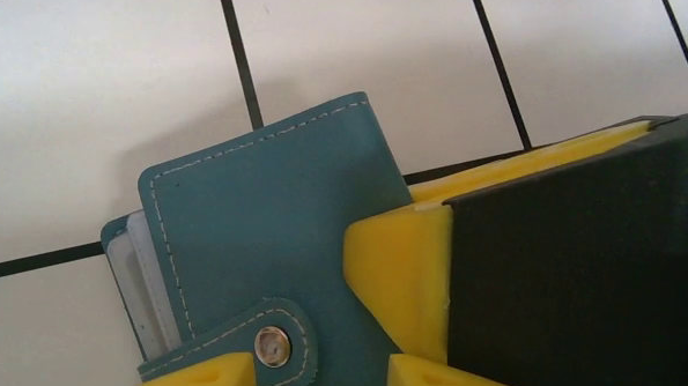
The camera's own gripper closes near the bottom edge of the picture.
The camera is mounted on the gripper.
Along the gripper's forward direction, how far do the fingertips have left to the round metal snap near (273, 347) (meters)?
0.014 m
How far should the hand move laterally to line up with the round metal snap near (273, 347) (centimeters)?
1.2 cm to the left
